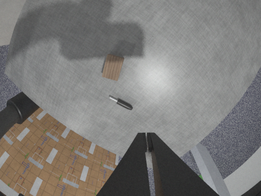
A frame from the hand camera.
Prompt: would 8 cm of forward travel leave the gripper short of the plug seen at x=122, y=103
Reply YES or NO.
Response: YES

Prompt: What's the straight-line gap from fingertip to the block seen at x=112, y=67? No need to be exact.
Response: I estimate 14 cm.

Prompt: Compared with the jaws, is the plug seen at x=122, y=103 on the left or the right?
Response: I'm going with left.

